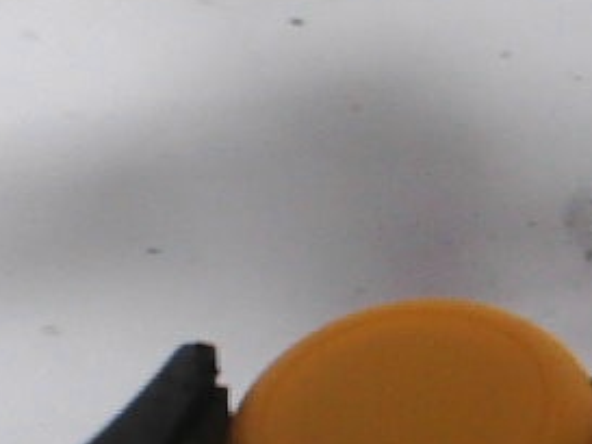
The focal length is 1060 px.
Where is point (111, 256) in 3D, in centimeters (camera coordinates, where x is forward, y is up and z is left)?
(17.8, -0.6, 3.0)

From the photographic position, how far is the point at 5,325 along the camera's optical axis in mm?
183

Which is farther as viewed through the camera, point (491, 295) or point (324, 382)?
point (491, 295)

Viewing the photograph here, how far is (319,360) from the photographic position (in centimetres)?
11.5

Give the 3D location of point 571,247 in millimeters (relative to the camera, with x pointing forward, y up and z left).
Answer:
(176, -4, -46)

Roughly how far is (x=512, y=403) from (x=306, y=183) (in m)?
0.07

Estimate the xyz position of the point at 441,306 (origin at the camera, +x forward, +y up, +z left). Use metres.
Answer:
(0.120, -0.010, -0.016)

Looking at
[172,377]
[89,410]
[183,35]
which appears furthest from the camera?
[89,410]

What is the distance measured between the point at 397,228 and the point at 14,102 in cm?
6.3

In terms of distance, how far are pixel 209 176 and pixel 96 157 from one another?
0.69 inches

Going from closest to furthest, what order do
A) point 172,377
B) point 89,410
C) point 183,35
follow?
point 172,377
point 183,35
point 89,410

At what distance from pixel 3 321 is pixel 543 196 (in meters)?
0.09

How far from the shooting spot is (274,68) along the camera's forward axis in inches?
6.57

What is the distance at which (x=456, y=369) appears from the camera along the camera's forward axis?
0.11 metres

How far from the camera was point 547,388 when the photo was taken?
10.7 cm

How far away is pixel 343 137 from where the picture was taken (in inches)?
6.71

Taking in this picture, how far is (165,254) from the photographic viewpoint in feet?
0.58

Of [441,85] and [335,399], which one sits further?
[441,85]

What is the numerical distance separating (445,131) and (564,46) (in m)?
0.02

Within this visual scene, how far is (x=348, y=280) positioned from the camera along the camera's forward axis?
0.18m

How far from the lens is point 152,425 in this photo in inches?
3.92

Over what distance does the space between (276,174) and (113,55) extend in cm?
3.1

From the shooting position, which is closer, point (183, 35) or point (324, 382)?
point (324, 382)
